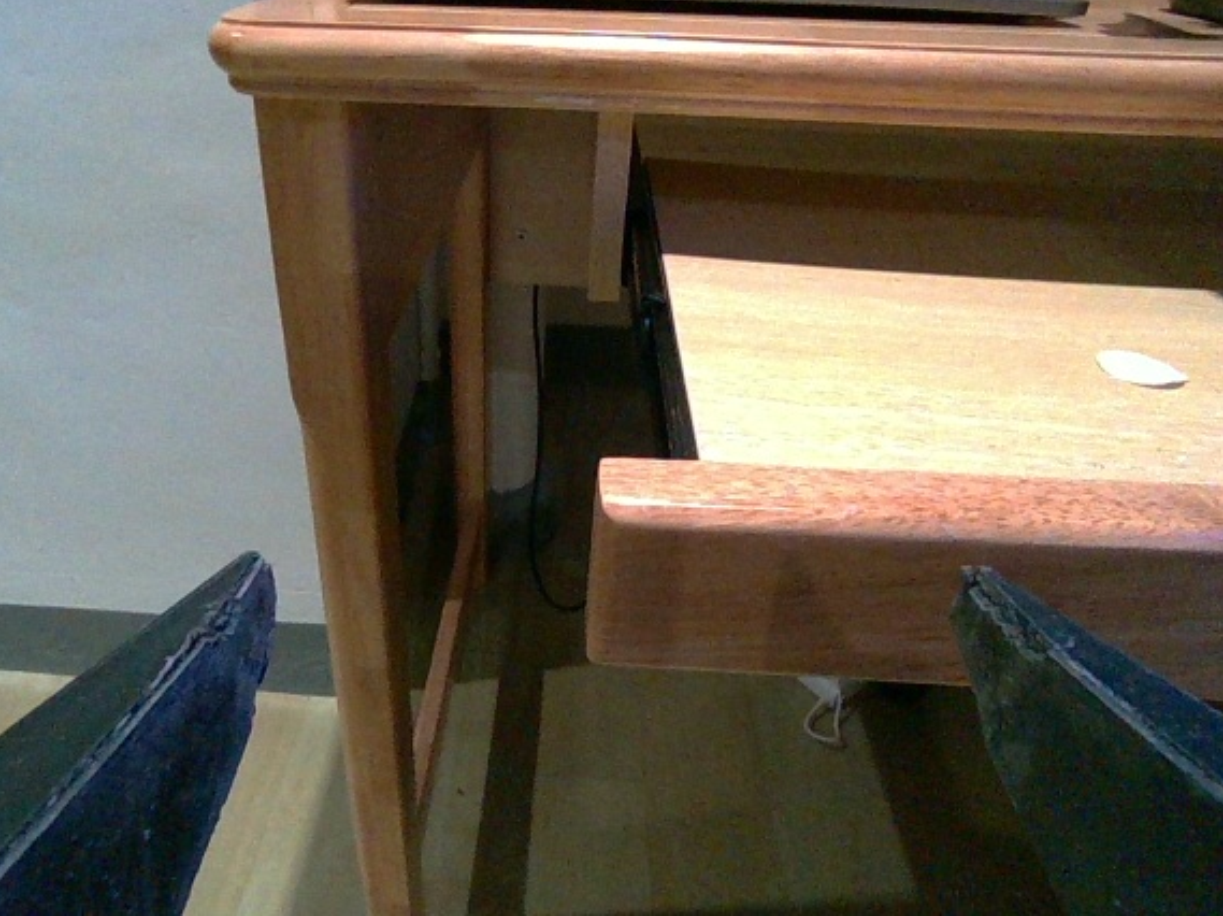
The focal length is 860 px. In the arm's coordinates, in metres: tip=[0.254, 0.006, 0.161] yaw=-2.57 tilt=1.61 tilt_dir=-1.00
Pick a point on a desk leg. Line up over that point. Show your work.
Desk leg: pixel (347, 422)
Spot straight below the gripper: (585, 874)
Error right in the picture ≈ -0.091 m
Error up in the picture ≈ 0.265 m
Picture right, in the arm's axes = (cos(yaw), sin(yaw)) = (cos(-2.57), sin(-2.57)) = (-0.841, -0.541)
Picture up, in the arm's axes = (-sin(yaw), cos(yaw)) = (0.541, -0.841)
Move = error right × picture right + error up × picture up = -0.091 × (-0.841, -0.541) + 0.265 × (0.541, -0.841) = (0.220, -0.174) m
New position = tip + move = (0.254, 0.006) + (0.220, -0.174) = (0.474, -0.168) m
Length of the move = √(0.220² + (-0.174)²) = 0.280 m
Lined up already (within 0.02 m)? 0.280 ≥ 0.02, so no
